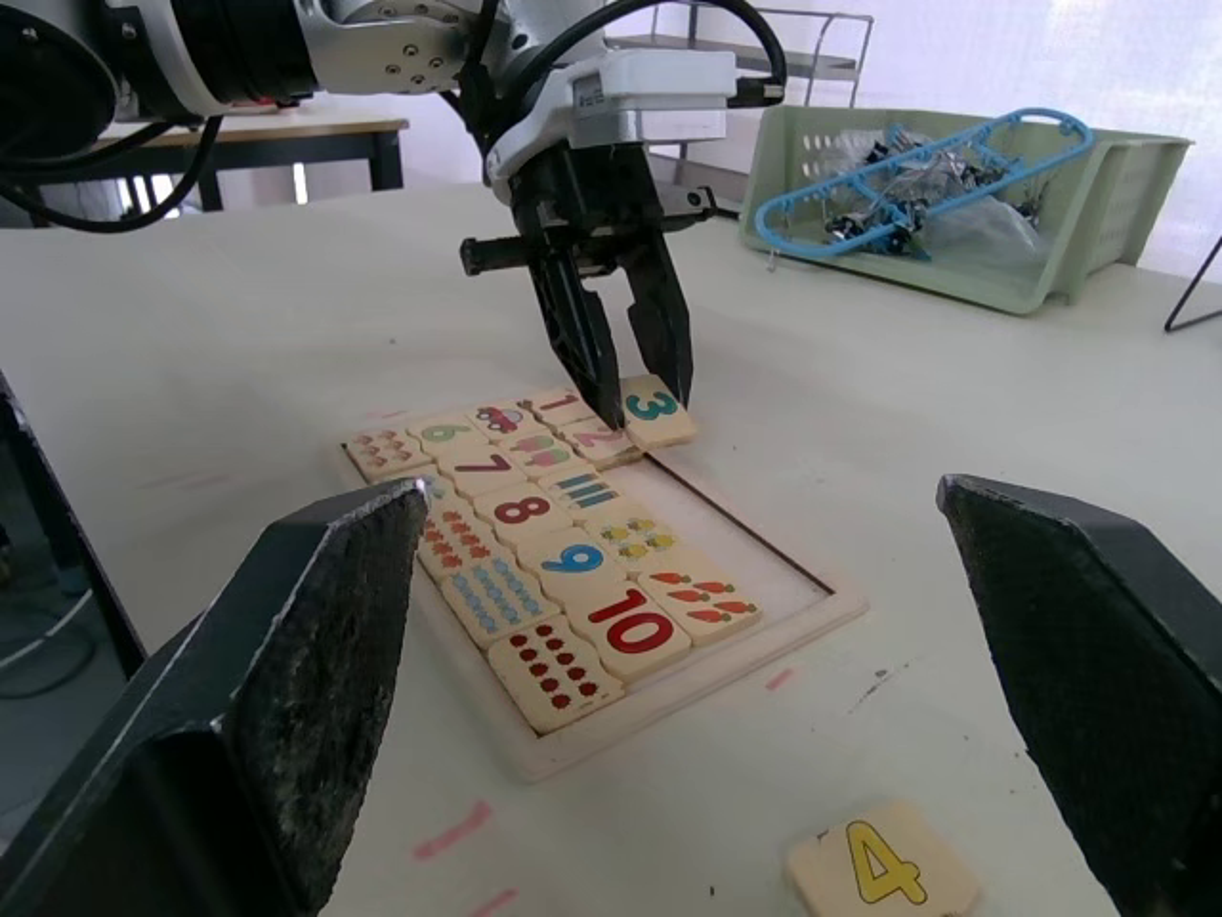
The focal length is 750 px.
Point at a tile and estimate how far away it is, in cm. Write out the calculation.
Location: (881, 864)
Edge pixels: (787, 858), (959, 858)
Size in the image = 959 - 787 = 172 px
Real size ≈ 4.0 cm
Depth = focal length * real size / size in the image = 750 * 4.0 / 172 = 17.4 cm
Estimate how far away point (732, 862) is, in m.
0.170
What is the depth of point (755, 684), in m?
0.217
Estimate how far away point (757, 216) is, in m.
0.593
